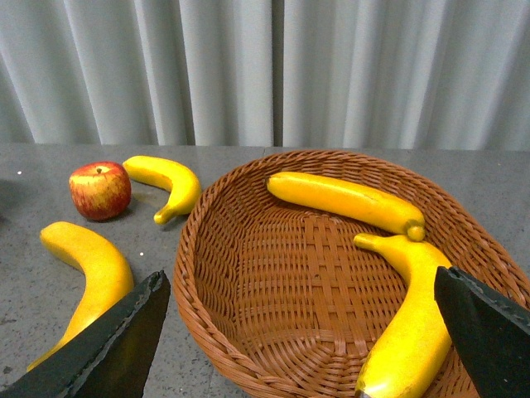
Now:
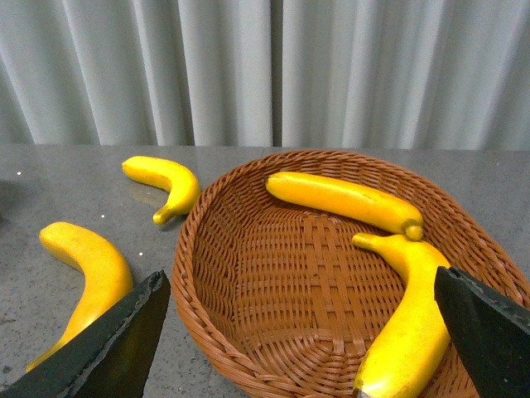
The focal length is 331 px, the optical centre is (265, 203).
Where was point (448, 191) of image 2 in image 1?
[449, 192]
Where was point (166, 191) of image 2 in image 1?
[167, 191]
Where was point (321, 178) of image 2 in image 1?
[322, 178]
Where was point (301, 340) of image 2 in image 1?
[303, 341]
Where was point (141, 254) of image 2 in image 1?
[141, 254]
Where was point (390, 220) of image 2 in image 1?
[391, 220]
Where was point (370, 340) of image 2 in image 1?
[372, 341]
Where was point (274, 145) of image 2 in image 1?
[275, 145]
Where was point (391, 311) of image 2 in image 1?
[393, 312]
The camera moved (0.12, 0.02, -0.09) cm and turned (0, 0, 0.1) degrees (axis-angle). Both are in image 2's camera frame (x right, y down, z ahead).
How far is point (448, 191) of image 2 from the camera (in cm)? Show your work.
Match in image 1: (449, 192)
Lens distortion: small
Without the rotation = (449, 192) rotated by (0, 0, -0.1) degrees = (449, 192)
Shift in x = 449 − 448 = 1 px, too small to triangulate
Depth by eye ≈ 48.4 cm
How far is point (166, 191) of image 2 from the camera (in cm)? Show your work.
Match in image 1: (167, 191)
Lens distortion: small
Without the rotation = (167, 191) rotated by (0, 0, -0.1) degrees = (167, 191)
Shift in x = 167 − 166 = 1 px, too small to triangulate
Depth by eye ≈ 48.5 cm
